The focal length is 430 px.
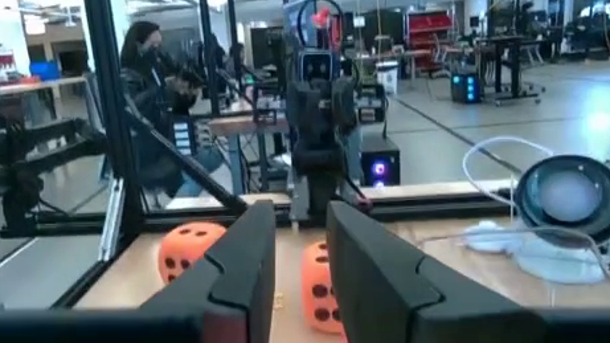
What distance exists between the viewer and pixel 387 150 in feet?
8.427

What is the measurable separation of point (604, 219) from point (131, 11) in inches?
195.42

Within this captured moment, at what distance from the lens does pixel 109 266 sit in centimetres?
67.5

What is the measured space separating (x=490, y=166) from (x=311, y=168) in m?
3.147

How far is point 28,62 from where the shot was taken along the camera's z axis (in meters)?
4.433

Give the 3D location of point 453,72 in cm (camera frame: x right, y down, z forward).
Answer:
(182.8, -124.3, 545.5)

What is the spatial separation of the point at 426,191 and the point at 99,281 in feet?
1.986

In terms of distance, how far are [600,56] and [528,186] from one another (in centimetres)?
660.1

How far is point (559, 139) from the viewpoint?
3632 mm

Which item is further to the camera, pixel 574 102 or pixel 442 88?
pixel 442 88

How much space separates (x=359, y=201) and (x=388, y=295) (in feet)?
2.351

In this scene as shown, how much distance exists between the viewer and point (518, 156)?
3.694m

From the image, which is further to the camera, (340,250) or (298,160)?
(298,160)

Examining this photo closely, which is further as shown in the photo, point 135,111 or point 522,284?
point 135,111

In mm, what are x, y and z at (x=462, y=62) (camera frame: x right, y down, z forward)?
(1950, -1363, 5474)

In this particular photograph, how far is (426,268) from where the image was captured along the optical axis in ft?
0.241

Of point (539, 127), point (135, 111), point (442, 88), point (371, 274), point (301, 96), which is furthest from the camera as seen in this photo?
point (442, 88)

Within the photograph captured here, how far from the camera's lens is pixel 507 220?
744 mm

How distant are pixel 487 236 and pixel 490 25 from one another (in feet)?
17.778

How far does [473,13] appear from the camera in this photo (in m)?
5.433

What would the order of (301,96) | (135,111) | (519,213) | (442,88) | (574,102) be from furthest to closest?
(442,88)
(574,102)
(135,111)
(301,96)
(519,213)

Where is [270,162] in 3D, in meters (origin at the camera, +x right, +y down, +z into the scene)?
(-0.287, -0.080, 3.491)

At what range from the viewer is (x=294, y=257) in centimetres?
66.7
